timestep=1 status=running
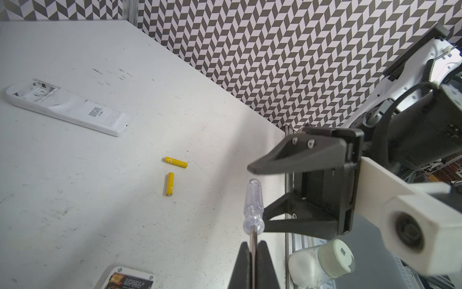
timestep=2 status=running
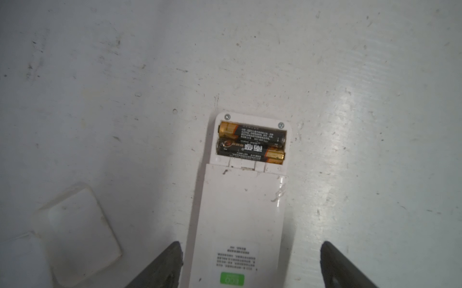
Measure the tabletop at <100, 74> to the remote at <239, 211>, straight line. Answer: 14.0 centimeters
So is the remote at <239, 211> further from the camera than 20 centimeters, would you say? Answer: no
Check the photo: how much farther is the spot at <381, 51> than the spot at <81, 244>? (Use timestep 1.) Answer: 38.1 centimeters
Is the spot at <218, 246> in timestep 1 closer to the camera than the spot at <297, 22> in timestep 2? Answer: no
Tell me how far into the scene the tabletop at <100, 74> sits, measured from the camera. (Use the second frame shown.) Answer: 12.1 centimeters
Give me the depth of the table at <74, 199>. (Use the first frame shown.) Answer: 22.0 centimeters
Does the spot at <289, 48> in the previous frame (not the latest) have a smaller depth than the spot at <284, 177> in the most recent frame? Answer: no
